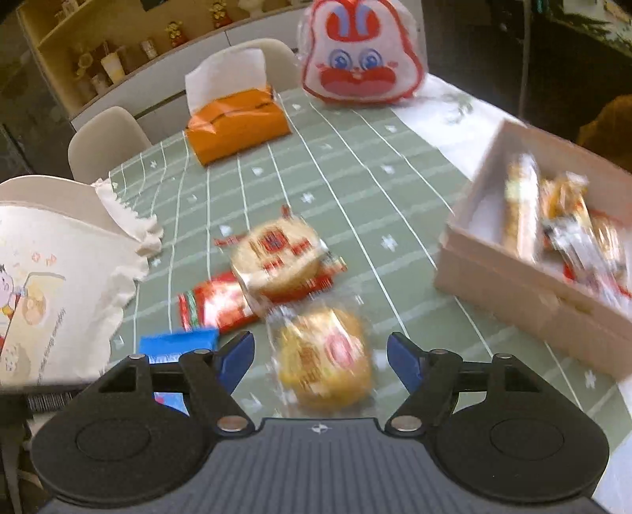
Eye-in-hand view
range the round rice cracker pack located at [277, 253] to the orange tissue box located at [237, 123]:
0.27 m
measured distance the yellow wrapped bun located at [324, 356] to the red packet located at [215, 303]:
0.12 m
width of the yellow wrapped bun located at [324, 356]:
0.06 m
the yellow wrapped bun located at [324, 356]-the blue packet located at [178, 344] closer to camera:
The yellow wrapped bun
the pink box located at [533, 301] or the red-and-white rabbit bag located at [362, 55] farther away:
The red-and-white rabbit bag
